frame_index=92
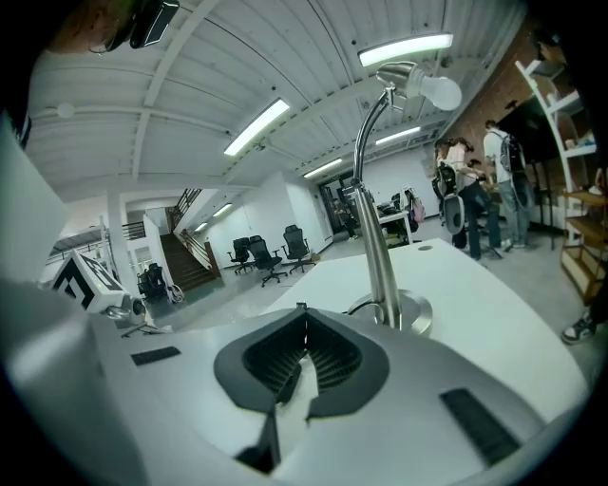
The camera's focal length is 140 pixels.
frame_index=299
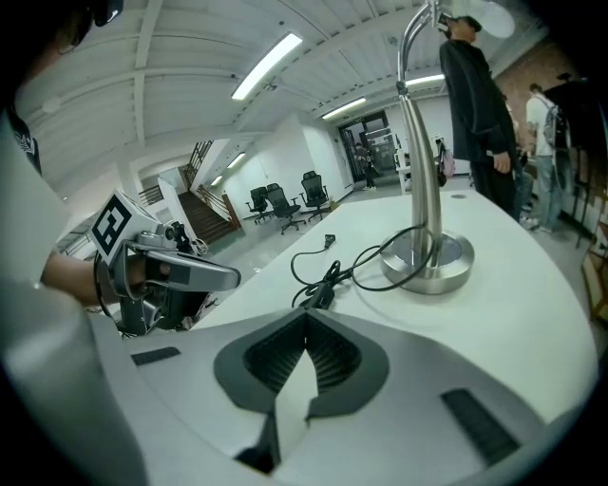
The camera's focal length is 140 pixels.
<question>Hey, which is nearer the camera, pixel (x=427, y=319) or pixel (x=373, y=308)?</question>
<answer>pixel (x=427, y=319)</answer>
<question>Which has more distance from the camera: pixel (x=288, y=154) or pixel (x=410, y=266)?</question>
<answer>pixel (x=288, y=154)</answer>
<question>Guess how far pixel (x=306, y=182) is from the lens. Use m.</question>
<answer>3.26</answer>
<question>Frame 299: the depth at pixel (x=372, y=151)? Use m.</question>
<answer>4.01</answer>
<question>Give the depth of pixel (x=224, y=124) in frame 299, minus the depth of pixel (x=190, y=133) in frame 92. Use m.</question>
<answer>0.92</answer>
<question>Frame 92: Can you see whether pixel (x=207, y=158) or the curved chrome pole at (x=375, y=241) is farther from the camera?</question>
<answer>pixel (x=207, y=158)</answer>
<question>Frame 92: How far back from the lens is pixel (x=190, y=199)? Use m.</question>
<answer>3.95</answer>
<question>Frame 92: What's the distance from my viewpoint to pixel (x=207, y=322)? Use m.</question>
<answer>1.97</answer>
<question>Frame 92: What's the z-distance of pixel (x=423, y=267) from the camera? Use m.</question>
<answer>0.34</answer>
